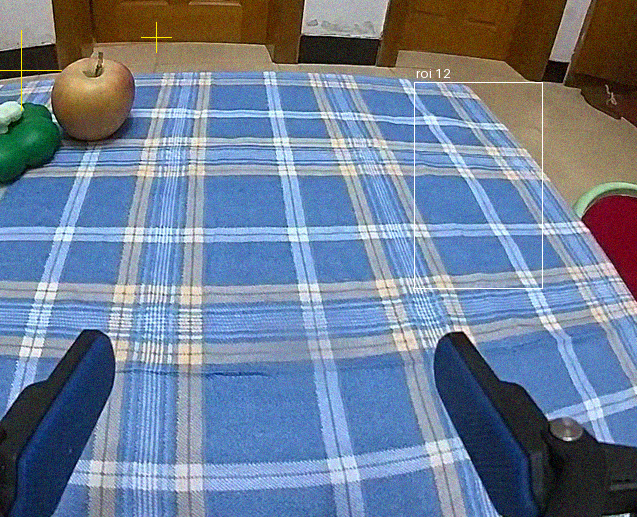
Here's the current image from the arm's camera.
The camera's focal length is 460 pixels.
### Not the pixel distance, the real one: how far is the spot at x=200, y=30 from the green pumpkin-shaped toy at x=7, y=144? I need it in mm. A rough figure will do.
about 1781mm

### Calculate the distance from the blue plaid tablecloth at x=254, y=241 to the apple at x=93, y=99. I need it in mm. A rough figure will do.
about 168mm

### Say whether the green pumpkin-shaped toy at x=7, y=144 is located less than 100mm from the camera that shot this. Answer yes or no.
no

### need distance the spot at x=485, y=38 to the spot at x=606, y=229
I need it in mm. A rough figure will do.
about 2085mm

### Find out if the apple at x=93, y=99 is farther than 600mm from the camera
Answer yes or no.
no

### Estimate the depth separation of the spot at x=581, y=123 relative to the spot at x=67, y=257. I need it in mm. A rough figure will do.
about 1612mm

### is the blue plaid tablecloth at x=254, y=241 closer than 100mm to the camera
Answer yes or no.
no

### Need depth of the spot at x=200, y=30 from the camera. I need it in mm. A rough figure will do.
about 1787mm

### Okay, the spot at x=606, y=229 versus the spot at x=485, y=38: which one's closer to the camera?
the spot at x=606, y=229

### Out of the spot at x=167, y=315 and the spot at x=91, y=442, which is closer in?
the spot at x=91, y=442

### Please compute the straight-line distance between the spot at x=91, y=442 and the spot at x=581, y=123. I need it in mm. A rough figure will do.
about 2267mm

